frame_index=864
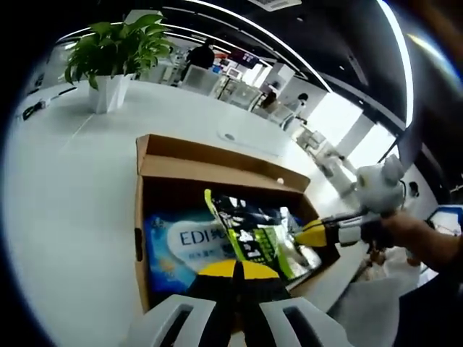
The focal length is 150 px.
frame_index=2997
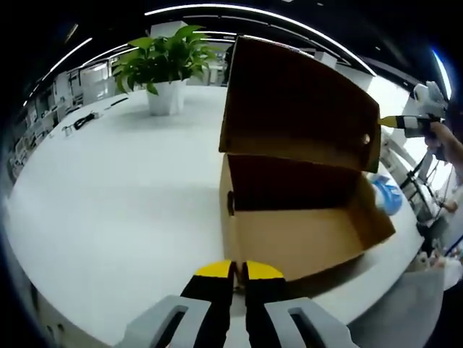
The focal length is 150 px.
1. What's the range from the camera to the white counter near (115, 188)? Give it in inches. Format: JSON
{"value_in": 8.9}
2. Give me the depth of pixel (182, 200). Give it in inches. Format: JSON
{"value_in": 9.5}
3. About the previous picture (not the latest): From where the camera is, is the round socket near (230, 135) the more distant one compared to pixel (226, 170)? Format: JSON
{"value": true}
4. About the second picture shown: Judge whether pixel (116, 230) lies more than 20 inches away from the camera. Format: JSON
{"value": false}
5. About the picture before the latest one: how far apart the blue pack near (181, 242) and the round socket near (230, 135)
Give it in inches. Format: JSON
{"value_in": 18.5}
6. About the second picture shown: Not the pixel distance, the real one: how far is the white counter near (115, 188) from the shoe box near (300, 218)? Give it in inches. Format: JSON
{"value_in": 13.6}
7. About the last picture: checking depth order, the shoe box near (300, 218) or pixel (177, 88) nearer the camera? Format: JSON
{"value": "shoe box near (300, 218)"}
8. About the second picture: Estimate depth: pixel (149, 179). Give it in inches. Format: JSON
{"value_in": 10.2}
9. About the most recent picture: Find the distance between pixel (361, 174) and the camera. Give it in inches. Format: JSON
{"value_in": 9.7}
